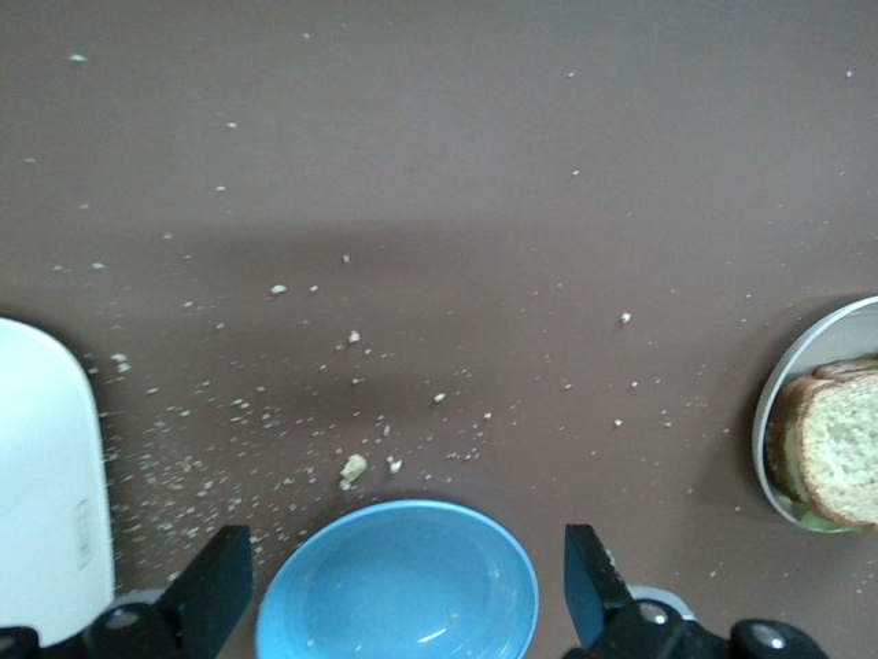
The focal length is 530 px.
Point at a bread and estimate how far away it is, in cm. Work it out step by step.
Position in the image: (821, 446)
Edges: (821, 367), (821, 515)
Apparent size = 515 - 367 = 148 px
True size ≈ 11.3 cm
Depth = focal length × true size / apparent size = 530 × 11.3 / 148 = 40.5 cm
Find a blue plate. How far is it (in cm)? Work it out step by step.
Position in the image: (404, 580)
Edges: (275, 579), (535, 579)
Apparent size = 535 - 275 = 260 px
True size ≈ 18.0 cm
Depth = focal length × true size / apparent size = 530 × 18.0 / 260 = 36.7 cm
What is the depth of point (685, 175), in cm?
35.1
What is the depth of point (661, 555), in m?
0.433
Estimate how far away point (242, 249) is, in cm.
31.0
